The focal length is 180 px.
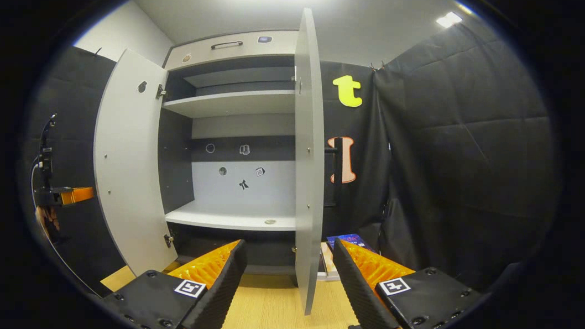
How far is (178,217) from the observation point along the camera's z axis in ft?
1.691

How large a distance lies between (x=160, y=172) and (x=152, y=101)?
0.960 ft

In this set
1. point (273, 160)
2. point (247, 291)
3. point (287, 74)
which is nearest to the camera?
point (247, 291)

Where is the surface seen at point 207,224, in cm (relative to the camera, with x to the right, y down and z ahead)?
(-27.6, 21.9, 50.2)

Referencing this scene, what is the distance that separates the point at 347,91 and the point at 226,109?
0.890 meters

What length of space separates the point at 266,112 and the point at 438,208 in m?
0.988

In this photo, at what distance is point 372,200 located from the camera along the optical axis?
1.098m

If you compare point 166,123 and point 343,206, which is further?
point 343,206

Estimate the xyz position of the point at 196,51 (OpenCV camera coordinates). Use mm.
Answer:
(-350, -474, 454)

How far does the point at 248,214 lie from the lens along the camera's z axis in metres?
0.625

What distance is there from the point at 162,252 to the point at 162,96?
0.652 meters

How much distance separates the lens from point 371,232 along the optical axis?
1.076 metres

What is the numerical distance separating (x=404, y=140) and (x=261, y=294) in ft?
3.754

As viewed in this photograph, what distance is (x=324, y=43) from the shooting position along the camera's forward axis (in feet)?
3.841

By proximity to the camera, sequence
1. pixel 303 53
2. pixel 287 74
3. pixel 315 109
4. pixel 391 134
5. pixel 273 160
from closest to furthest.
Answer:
pixel 315 109, pixel 303 53, pixel 287 74, pixel 273 160, pixel 391 134

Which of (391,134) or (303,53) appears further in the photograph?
(391,134)

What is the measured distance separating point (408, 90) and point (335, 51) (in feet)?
2.460

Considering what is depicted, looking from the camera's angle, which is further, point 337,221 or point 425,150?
point 337,221

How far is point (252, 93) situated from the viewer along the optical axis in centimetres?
48.0

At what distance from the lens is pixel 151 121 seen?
44.1 centimetres

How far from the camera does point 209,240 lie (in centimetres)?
65.9

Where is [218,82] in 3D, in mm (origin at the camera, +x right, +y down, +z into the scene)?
(-344, -436, 698)

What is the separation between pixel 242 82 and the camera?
2.434 feet
